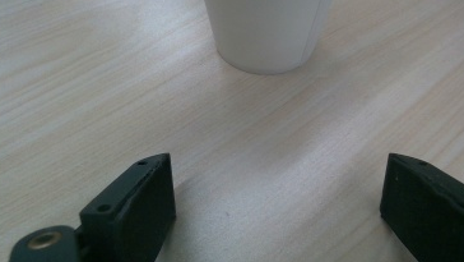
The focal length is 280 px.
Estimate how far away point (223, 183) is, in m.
0.12
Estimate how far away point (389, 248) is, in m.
0.10
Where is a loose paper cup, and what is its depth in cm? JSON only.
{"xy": [265, 31], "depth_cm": 11.7}
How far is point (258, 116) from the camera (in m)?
0.13
